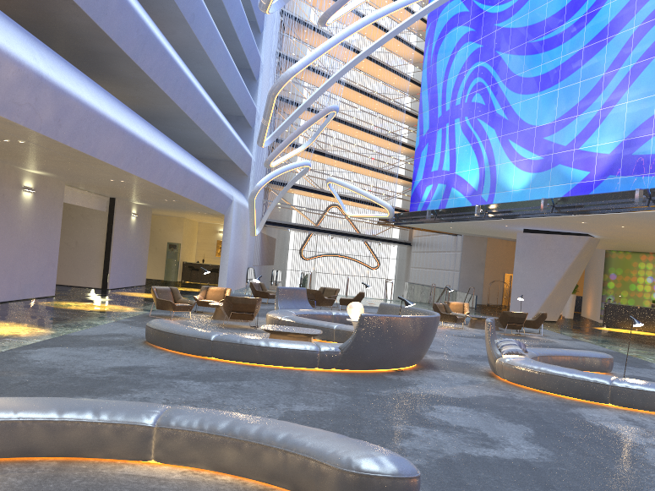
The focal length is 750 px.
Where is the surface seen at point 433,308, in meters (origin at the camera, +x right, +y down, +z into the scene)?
(3.46, 2.03, 24.33)

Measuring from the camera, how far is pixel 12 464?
568cm

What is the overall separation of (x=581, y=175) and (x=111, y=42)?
56.8 feet

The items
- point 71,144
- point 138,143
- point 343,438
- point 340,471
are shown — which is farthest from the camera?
point 138,143

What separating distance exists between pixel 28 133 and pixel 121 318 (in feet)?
20.6

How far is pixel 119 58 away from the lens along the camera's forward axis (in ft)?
66.6

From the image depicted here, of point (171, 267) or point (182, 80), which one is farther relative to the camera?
point (171, 267)

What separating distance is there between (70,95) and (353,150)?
1639 inches

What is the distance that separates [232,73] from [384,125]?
90.5ft

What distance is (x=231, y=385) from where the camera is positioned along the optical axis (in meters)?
9.97

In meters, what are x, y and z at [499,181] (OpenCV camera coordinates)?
(7.62, -2.84, 33.27)

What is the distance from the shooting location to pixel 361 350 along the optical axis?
39.9ft

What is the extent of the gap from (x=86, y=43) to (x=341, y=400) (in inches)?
528

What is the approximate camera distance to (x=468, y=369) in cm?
1399

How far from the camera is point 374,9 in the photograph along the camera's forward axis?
54816mm

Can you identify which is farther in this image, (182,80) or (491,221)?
(491,221)

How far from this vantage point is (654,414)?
10.8 m

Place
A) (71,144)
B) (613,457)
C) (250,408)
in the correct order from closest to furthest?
(613,457)
(250,408)
(71,144)

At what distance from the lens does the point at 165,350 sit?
12811 mm

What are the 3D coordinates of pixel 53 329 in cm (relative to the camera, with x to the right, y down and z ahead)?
(-530, 162, 1441)

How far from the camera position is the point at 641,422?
10.0 m

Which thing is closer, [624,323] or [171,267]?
[624,323]

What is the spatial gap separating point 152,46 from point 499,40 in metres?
21.1
